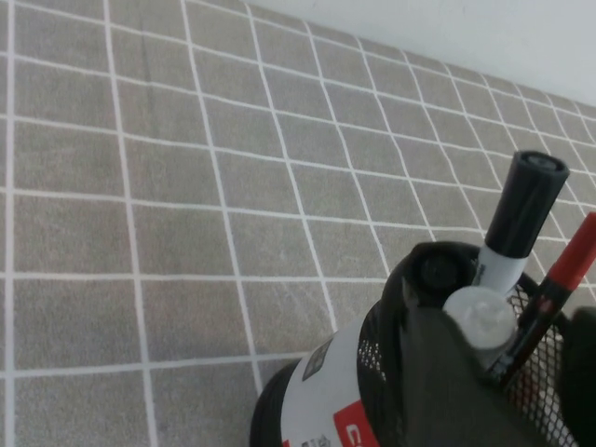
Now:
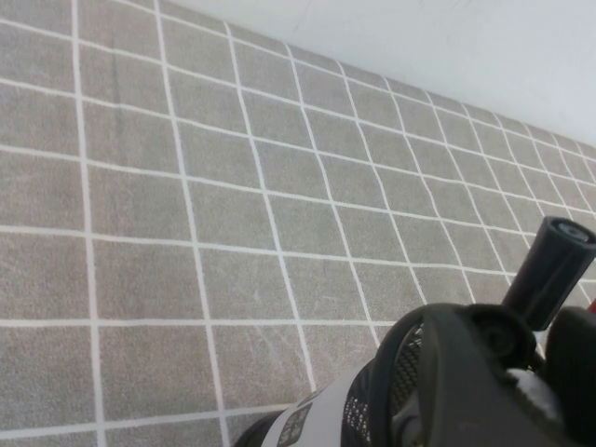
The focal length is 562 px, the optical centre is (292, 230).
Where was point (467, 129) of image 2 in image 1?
[487, 99]
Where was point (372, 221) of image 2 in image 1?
[392, 187]
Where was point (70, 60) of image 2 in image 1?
[103, 43]
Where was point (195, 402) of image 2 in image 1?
[229, 348]
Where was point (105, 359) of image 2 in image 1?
[148, 309]
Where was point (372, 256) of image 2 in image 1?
[392, 220]
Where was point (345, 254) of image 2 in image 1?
[365, 218]
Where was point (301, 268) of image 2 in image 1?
[323, 231]
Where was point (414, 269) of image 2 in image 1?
[434, 232]
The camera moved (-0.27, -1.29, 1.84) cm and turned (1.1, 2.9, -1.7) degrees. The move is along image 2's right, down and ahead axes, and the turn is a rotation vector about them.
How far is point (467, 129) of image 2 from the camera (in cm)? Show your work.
Same point in image 1: (487, 99)
Lens distortion: small
Corrected for the turn = (487, 99) rotated by (-1.1, -2.9, 1.7) degrees = (458, 118)
Parallax in y = 118 − 129 = -11 px
Pixels from centre = 118 − 230 = -112 px
Depth = (focal length × move down − pixels from centre × move ahead) / parallax = (562 × (-1.29) − (-112) × 1.84) / (-11) = (-724.98 − (-206.08)) / (-11) = -518.9 / (-11) = 47.2 cm
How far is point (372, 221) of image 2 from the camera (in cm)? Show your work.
Same point in image 1: (392, 187)
Lens distortion: small
Corrected for the turn = (392, 187) rotated by (-1.1, -2.9, 1.7) degrees = (364, 201)
Parallax in y = 201 − 221 = -20 px
Pixels from centre = 201 − 230 = -29 px
Depth = (focal length × move down − pixels from centre × move ahead) / parallax = (562 × (-1.29) − (-29) × 1.84) / (-20) = (-724.98 − (-53.36)) / (-20) = -671.62 / (-20) = 33.6 cm
